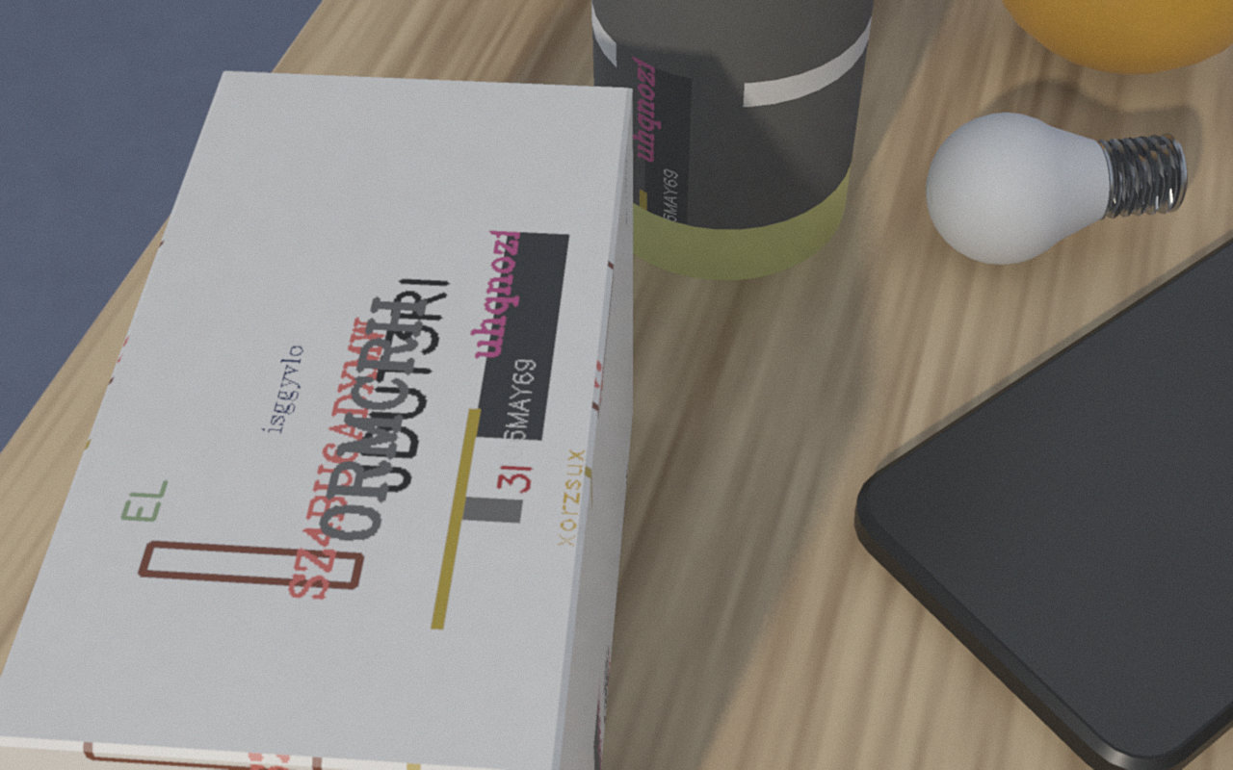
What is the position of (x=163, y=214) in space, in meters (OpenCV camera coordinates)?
(-0.440, -0.166, 1.545)

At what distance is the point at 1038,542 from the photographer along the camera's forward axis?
0.283 meters

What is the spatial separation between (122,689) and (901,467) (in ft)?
0.517

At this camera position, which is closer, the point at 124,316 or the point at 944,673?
the point at 944,673

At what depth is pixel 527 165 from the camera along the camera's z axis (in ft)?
0.785

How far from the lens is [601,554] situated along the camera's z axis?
9.22 inches

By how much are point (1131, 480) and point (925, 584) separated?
4.6 centimetres

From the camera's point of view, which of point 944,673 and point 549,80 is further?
point 549,80

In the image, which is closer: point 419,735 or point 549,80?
point 419,735

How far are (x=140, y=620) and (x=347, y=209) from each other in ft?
0.236

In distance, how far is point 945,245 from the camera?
13.50 inches

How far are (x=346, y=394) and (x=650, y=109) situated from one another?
0.119 metres

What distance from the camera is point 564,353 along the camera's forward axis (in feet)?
0.705

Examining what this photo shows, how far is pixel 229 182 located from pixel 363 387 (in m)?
0.047

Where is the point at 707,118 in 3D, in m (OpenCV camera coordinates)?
(0.017, -0.051, 0.304)

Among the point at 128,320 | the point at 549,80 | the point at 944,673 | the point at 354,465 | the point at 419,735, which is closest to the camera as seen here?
the point at 419,735

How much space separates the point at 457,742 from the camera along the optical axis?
17.8cm

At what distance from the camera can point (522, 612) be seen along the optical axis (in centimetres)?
18.9

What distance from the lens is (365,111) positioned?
0.248m

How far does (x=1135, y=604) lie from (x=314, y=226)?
0.153 m

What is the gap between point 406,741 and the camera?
178 millimetres

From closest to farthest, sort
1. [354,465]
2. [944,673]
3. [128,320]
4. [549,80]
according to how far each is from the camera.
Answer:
1. [354,465]
2. [944,673]
3. [128,320]
4. [549,80]

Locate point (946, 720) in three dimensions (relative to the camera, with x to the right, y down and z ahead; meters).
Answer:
(0.056, 0.057, 0.270)
